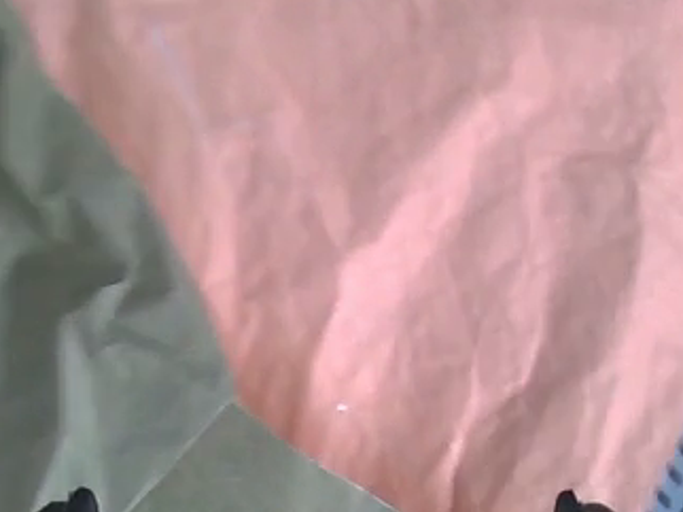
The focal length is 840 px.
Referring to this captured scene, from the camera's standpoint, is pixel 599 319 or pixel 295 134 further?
pixel 599 319

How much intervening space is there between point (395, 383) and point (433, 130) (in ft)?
0.249

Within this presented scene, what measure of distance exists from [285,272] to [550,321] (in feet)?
0.342

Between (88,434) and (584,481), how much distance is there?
19.1 cm

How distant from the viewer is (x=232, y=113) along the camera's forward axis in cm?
20.8

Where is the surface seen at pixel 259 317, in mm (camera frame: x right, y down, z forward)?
(-22, 16, 219)

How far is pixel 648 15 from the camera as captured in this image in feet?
1.002

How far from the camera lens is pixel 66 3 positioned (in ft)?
0.583

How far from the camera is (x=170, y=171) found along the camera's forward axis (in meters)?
0.199

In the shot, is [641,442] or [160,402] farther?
[641,442]

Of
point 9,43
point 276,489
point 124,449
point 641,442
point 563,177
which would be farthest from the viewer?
point 641,442

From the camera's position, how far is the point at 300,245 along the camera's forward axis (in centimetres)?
22.5

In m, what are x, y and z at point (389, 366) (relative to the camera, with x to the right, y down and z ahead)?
(0.014, 0.032, 0.244)

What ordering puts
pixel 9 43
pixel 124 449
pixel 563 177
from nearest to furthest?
pixel 9 43 < pixel 124 449 < pixel 563 177

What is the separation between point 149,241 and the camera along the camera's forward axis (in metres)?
0.198

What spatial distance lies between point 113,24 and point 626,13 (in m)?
0.194

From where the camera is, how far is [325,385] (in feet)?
0.756

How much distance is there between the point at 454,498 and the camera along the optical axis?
263 millimetres

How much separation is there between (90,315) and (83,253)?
0.014 metres

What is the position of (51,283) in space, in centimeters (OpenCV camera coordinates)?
(-6.5, 0.6, 18.5)

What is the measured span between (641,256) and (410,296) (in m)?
0.106

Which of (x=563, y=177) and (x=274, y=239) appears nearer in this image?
(x=274, y=239)

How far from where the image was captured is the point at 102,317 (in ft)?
0.628
